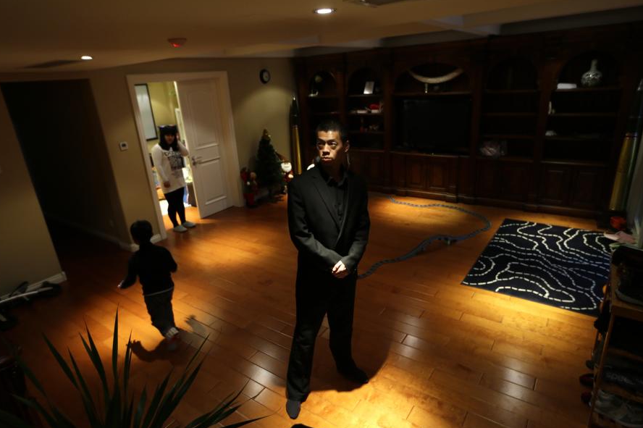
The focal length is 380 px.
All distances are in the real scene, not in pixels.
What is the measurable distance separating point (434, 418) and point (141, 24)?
261 cm

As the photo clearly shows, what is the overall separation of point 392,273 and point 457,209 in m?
2.39

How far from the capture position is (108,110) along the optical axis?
4.46 m

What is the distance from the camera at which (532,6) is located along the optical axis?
13.5 feet

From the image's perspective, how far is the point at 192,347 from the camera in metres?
3.07

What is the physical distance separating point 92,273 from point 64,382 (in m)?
1.93

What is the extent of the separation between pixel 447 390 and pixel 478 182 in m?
4.19

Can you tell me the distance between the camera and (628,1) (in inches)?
146

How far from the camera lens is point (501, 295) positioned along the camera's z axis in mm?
3546

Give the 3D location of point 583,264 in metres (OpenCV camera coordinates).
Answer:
(2.80, 0.54, 4.02)

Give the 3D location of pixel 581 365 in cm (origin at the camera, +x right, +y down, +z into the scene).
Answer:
(183, 107, 265)

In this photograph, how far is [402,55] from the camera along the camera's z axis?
605 centimetres

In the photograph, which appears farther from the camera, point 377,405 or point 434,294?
point 434,294

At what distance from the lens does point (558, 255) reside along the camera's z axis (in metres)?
4.25

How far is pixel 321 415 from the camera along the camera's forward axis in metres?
2.36

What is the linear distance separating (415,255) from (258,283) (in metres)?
1.84

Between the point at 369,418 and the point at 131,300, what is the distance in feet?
8.79

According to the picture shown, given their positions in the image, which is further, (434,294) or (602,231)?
(602,231)

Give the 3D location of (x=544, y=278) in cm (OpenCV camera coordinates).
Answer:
(225, 65, 379)

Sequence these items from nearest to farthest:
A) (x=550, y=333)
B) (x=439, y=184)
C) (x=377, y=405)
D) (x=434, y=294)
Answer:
(x=377, y=405) < (x=550, y=333) < (x=434, y=294) < (x=439, y=184)

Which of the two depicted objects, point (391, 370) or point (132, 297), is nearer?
point (391, 370)

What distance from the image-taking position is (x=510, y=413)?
2.30m

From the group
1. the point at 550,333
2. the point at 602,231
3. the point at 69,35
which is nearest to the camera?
the point at 69,35
